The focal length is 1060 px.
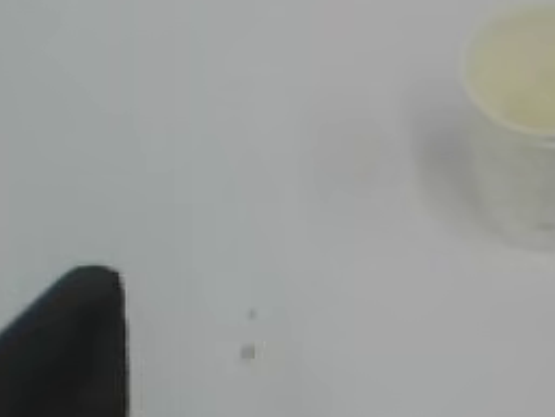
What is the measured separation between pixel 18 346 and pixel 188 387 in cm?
33.7

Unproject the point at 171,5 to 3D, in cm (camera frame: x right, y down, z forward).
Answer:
(-5.8, -11.0, 57.4)

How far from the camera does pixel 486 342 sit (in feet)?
1.408

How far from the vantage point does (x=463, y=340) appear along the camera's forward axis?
0.431 m

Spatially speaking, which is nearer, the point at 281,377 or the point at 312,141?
the point at 281,377

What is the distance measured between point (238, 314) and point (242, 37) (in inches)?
6.51

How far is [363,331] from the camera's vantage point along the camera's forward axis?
1.441ft

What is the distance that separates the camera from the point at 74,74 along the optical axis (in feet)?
1.802

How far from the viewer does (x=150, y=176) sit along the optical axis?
0.503 meters

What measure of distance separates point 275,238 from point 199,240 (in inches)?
1.31

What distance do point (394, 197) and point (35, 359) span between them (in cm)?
38.6

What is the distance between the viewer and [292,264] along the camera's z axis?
1.518 feet

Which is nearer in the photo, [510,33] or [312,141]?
[510,33]

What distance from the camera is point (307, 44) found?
544mm

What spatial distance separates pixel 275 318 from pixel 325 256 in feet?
0.118

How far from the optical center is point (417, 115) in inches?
19.86

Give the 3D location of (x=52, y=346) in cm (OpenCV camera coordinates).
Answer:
(-2.0, 1.2, 10.2)

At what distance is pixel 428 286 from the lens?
17.61 inches

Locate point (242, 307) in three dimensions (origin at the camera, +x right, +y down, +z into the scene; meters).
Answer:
(-0.014, 0.041, 0.453)

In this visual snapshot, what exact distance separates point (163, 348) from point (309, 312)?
0.200 feet
